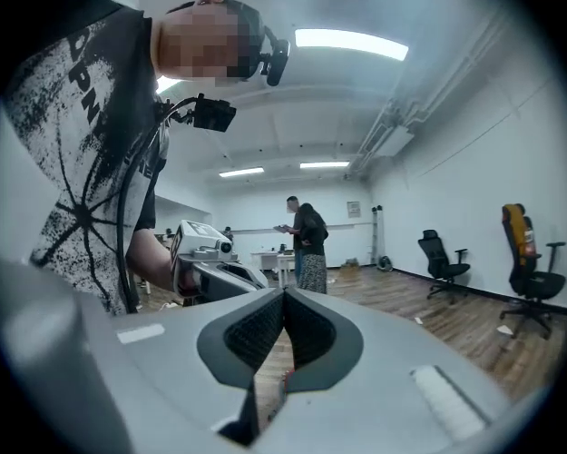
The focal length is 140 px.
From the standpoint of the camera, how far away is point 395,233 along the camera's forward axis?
3.409m

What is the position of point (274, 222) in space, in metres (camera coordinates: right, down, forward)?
(-0.335, -0.150, 5.017)

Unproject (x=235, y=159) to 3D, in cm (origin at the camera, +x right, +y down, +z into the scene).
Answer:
(-139.1, -194.1, 358.4)

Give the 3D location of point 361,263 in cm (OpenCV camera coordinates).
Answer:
(288.1, 137.9, 460.5)

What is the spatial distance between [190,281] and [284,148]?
3740mm

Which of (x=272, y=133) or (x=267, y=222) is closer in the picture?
(x=272, y=133)

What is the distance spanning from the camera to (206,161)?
3397 millimetres

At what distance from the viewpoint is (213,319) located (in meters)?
0.060

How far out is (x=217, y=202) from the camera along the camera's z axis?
16.879 feet

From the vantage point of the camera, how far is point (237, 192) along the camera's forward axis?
16.852 feet

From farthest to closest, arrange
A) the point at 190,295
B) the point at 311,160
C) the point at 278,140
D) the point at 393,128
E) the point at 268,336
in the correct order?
the point at 311,160 → the point at 278,140 → the point at 393,128 → the point at 190,295 → the point at 268,336

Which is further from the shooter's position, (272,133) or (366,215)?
(366,215)

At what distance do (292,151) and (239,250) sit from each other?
3.799m

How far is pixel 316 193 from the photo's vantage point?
4.885m

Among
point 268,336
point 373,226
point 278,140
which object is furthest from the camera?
point 373,226

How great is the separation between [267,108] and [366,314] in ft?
9.952

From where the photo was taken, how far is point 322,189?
4.867m

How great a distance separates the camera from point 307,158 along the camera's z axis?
3.633 metres

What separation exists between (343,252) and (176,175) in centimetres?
606.0

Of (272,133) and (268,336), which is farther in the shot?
(272,133)

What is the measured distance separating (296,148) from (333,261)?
12.833 ft

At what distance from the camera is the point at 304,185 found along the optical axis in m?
4.956

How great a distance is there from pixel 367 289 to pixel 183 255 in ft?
12.109
